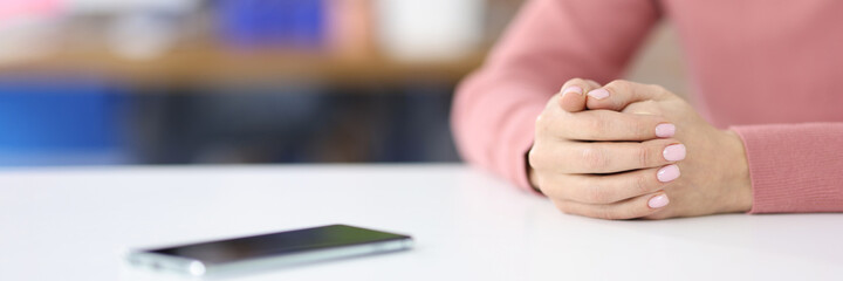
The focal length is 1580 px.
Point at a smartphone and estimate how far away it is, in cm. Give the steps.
Pixel: (269, 251)
Opposite edges: (131, 262), (410, 237)
Size in pixels = √((410 − 131)² + (262 − 237)²) = 280 px
True size ≈ 14.5 cm
Distance = focal length × true size / size in pixels = 1580 × 14.5 / 280 = 81.8 cm
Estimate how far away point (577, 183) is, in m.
1.006
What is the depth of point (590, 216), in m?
1.009
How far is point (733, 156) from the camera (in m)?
1.022
